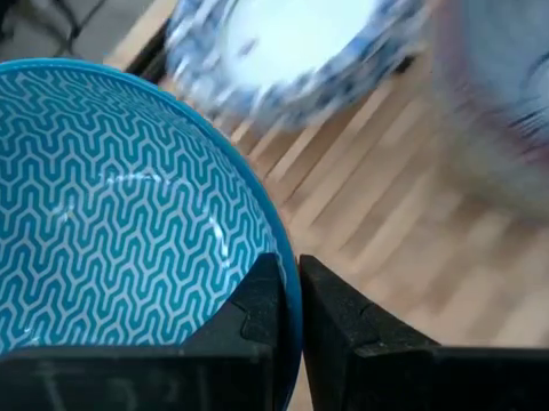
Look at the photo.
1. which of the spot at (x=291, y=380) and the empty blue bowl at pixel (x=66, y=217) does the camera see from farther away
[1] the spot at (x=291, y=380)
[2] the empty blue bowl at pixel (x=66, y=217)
[2] the empty blue bowl at pixel (x=66, y=217)
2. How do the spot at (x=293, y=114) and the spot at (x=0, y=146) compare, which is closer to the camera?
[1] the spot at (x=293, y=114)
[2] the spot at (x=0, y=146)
[2] the spot at (x=0, y=146)
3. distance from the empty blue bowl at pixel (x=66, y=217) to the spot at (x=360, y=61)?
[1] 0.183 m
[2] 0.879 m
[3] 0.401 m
[1] 0.183 m
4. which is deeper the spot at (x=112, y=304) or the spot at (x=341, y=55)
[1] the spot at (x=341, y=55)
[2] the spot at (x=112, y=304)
[1] the spot at (x=341, y=55)
